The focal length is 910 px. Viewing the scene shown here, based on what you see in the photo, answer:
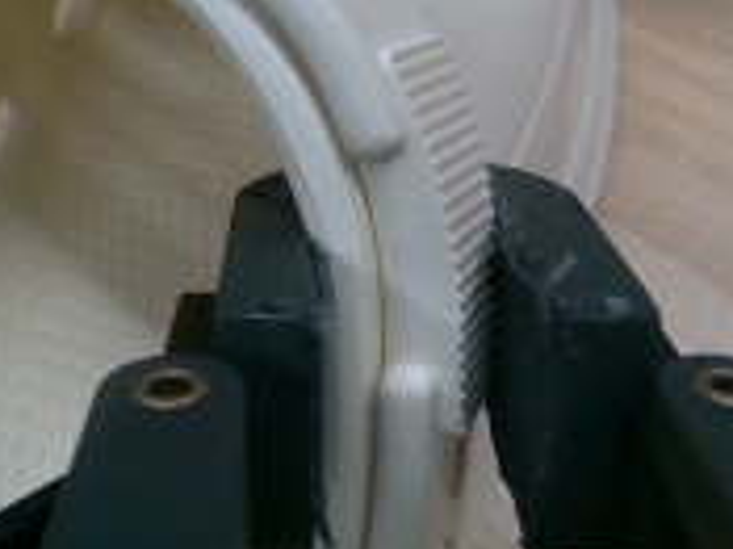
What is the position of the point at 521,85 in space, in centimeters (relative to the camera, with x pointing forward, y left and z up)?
(12.6, -2.1, 2.6)

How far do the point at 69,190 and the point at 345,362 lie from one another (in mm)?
108

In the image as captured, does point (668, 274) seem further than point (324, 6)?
Yes

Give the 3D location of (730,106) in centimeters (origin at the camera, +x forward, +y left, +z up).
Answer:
(17.8, -7.1, 3.3)

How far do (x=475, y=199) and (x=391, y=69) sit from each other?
1.6 centimetres

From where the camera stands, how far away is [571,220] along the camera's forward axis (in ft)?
0.301

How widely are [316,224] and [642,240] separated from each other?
0.329 feet

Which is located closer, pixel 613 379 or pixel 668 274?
pixel 613 379

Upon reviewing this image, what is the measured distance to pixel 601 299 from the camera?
0.076 m

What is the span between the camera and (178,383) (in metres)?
0.073

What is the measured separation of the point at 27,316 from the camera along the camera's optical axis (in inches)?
6.57

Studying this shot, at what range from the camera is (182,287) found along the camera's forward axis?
174 mm

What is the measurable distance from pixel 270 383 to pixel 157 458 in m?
0.015

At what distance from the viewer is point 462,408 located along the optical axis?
0.086m

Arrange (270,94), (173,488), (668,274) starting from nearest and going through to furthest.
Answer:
(173,488) → (270,94) → (668,274)

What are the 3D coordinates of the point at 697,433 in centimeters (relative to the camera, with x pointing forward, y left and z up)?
(6.8, -2.4, -1.1)

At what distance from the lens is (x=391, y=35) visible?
0.085 meters

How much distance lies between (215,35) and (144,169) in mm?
103

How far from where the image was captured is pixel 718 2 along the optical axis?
0.616ft

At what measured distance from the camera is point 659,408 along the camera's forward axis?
72mm

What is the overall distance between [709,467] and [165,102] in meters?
0.142

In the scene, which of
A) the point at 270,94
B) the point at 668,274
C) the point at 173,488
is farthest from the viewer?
the point at 668,274

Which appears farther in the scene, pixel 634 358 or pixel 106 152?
pixel 106 152
